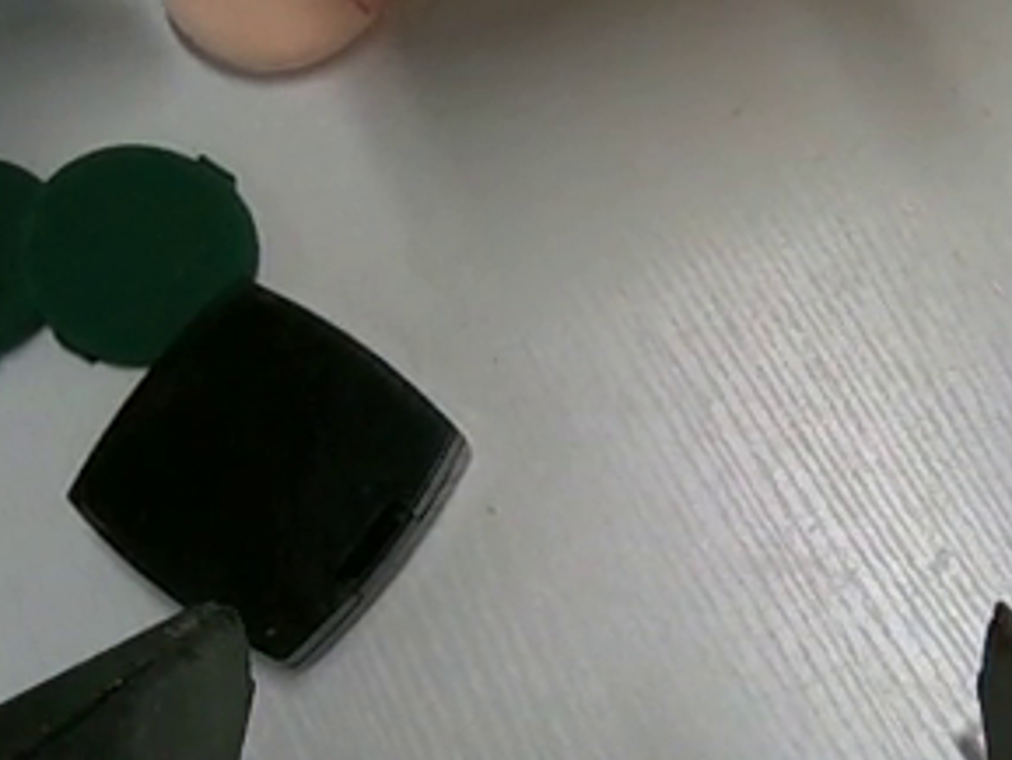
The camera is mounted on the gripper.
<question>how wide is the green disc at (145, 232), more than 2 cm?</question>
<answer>yes</answer>
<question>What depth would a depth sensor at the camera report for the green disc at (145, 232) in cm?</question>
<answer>Somewhere near 31.6 cm.</answer>
